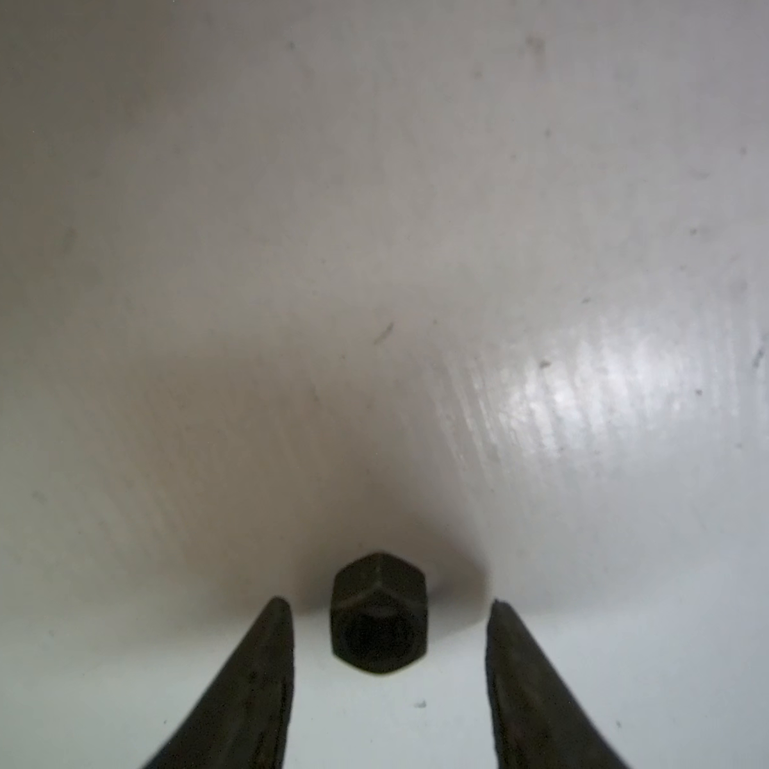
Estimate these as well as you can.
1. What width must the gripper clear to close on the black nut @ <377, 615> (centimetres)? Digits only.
2.0
